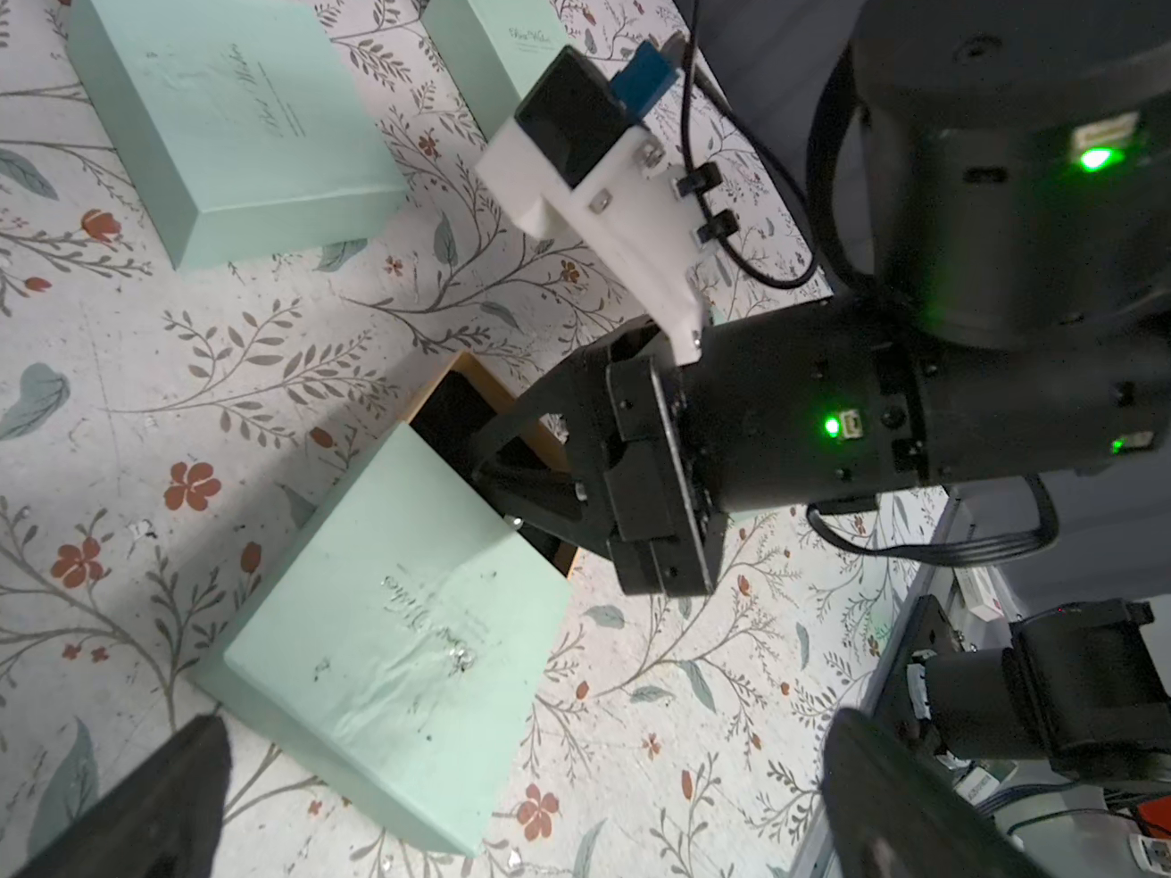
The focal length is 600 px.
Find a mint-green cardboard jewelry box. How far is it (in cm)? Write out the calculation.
Location: (383, 657)
Endpoints: (291, 547), (526, 726)
Size in pixels = √((526 - 291)² + (726 - 547)²) = 295 px
Actual size ≈ 9.5 cm
Depth = focal length × actual size / size in pixels = 600 × 9.5 / 295 = 19.3 cm
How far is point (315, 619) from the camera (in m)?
0.17
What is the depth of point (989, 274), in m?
0.11
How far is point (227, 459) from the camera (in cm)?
20.9
